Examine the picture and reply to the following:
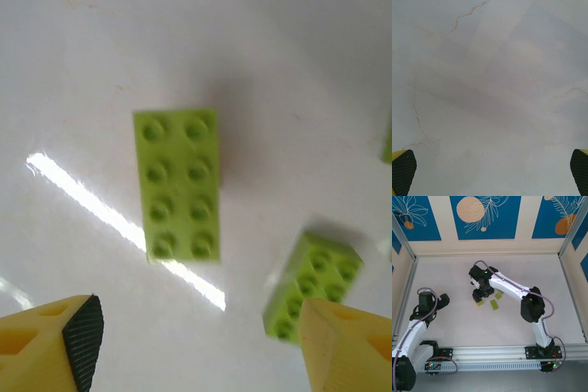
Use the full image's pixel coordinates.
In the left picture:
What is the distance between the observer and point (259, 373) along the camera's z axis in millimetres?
220

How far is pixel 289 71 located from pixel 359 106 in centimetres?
4.1

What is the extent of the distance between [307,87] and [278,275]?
10.9 cm

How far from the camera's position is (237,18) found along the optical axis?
0.158 m

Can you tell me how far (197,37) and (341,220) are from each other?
5.00 inches

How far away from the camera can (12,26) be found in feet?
0.553

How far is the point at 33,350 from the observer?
62 mm

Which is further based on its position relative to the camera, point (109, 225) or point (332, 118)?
point (109, 225)

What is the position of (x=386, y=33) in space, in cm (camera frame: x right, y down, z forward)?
(9.2, -7.9, 15.4)

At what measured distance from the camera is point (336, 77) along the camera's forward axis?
16.1 centimetres

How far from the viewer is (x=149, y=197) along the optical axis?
0.414ft

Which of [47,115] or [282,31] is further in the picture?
[47,115]

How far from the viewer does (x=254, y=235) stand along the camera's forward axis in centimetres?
19.1

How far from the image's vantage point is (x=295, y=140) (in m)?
0.172

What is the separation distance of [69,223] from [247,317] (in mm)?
128

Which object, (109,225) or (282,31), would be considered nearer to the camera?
(282,31)

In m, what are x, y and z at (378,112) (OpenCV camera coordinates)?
(0.094, -0.043, 0.164)
